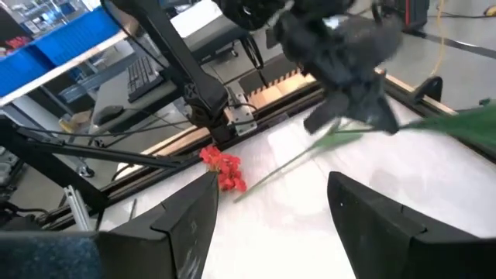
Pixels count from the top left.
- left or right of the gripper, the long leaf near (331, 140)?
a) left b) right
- b
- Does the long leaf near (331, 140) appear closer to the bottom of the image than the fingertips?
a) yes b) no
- b
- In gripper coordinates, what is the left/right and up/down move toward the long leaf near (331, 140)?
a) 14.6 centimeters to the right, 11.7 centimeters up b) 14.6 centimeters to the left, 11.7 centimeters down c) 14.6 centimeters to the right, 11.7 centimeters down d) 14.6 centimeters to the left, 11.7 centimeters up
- c
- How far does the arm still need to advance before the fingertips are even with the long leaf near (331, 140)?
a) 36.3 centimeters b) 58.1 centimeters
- a
